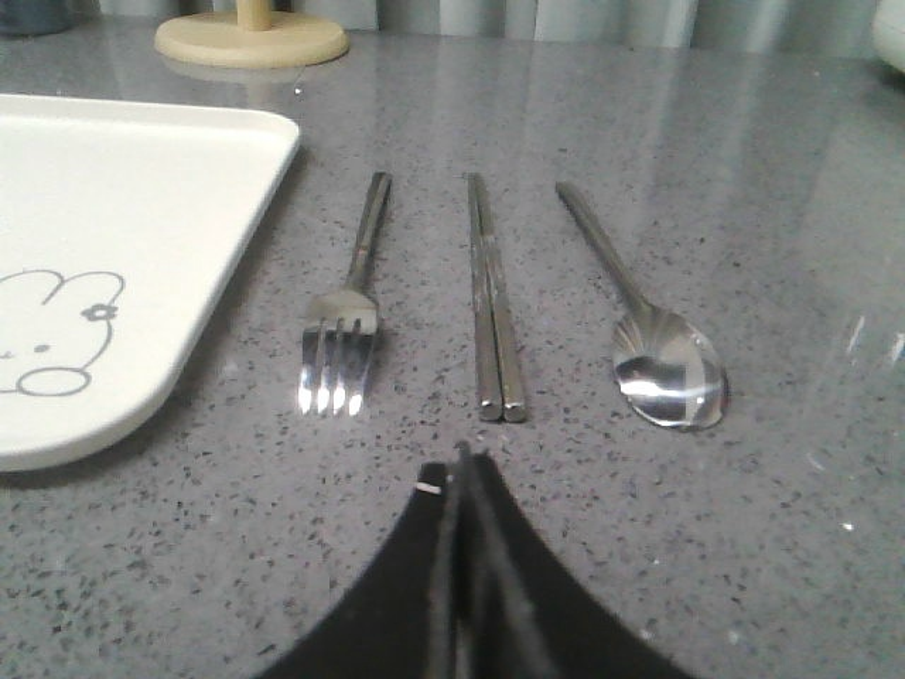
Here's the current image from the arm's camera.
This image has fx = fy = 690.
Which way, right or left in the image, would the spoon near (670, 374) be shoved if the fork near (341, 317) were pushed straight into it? Right
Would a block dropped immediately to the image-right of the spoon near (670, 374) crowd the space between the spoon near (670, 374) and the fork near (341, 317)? No
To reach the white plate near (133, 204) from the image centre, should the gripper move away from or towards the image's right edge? Away from
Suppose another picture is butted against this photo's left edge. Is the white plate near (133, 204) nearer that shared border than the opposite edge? Yes
